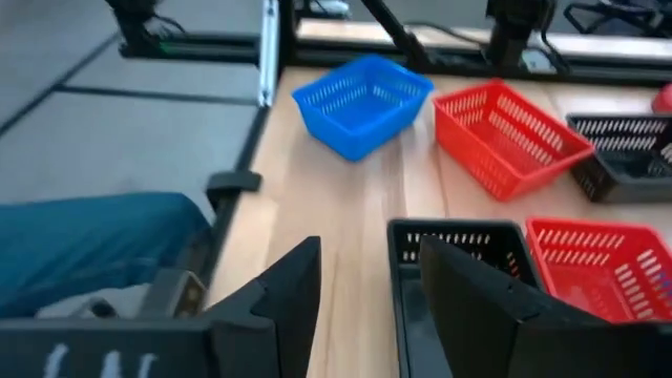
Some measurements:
1. Which way along the image's horizontal axis does the blue basket @ (x=360, y=104) need to go to meet the black basket @ (x=605, y=174)? Reply with left or right.
Right.
2. If we drive the gripper forward 200 millimeters, do the fingertips go past the point where they'd be even with the blue basket @ (x=360, y=104)?
No.
3. With respect to the picture, does the black basket @ (x=605, y=174) head down or up to reach the blue basket @ (x=360, y=104)?
Up.
